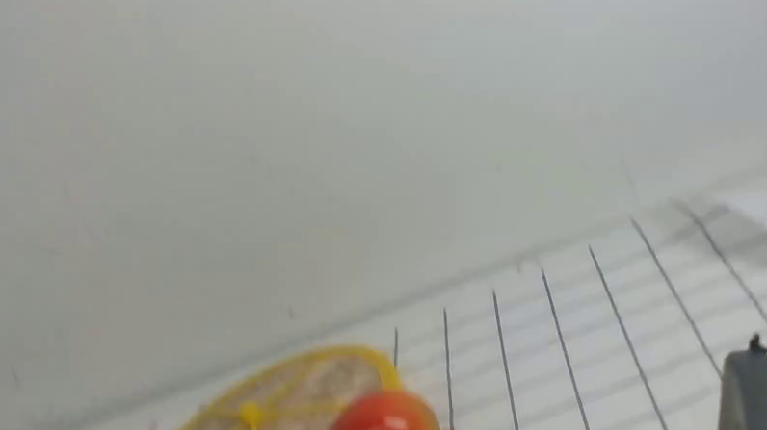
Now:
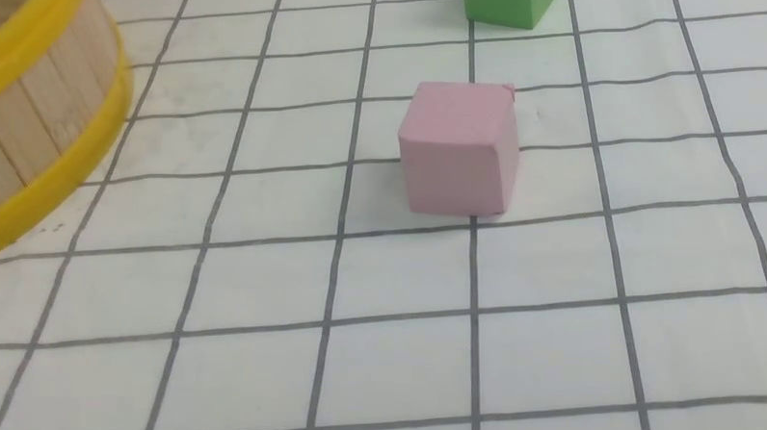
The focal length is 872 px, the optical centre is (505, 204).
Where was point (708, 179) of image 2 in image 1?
out of view
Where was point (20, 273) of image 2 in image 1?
out of view
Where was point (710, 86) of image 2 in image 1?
out of view
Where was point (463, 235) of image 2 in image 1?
out of view
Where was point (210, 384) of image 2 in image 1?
out of view
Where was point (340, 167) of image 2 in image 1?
out of view
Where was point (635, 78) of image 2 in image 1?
out of view
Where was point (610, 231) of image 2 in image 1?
out of view
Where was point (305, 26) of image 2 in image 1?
out of view
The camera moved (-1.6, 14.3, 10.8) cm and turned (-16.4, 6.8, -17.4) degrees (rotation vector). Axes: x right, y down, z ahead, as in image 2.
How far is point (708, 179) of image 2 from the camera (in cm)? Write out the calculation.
In image 1: out of view, so can't triangulate
Estimated depth ≈ 31.8 cm
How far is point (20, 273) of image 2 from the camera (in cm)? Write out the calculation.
In image 1: out of view, so can't triangulate
Estimated depth ≈ 31.8 cm
